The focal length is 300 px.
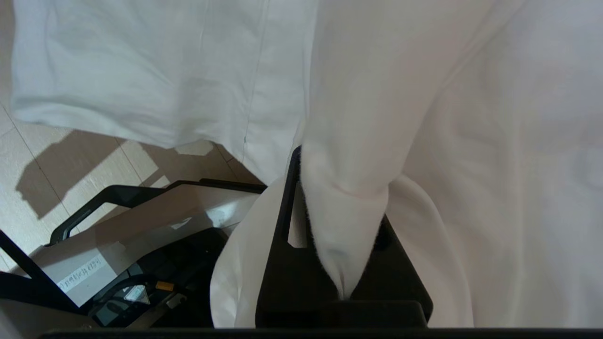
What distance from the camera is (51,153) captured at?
0.86 meters

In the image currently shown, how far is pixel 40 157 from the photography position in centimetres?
85.7

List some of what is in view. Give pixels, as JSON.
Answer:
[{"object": "duvet", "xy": [358, 117]}]

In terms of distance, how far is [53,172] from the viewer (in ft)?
2.83

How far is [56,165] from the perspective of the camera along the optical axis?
2.829 ft

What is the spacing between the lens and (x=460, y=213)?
18.4 centimetres
